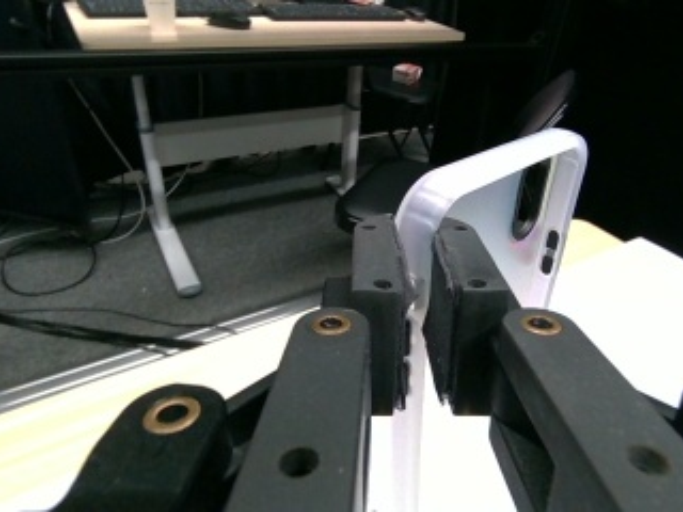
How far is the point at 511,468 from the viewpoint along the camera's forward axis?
0.071 meters

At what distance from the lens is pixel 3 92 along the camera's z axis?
53.29 inches

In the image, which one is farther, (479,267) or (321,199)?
(321,199)

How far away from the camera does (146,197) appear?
1.889 meters

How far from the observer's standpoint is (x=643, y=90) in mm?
996

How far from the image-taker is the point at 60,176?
1.489m

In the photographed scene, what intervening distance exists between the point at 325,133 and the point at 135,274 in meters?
0.870

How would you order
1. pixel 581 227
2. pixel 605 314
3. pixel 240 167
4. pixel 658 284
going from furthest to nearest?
pixel 240 167 > pixel 581 227 > pixel 658 284 > pixel 605 314

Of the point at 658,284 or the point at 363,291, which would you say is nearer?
the point at 363,291

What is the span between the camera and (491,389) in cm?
8.1

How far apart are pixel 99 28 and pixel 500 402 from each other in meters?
1.268

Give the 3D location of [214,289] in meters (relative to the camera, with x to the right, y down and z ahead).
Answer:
(-0.399, 0.105, 1.511)

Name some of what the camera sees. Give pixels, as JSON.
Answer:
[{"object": "case", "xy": [496, 193]}]

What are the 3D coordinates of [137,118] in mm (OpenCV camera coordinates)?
(-609, -415, 1447)

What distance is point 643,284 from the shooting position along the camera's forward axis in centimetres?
54.3

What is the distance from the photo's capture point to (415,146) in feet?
8.324

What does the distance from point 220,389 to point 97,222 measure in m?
1.591

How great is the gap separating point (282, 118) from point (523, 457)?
5.801 ft
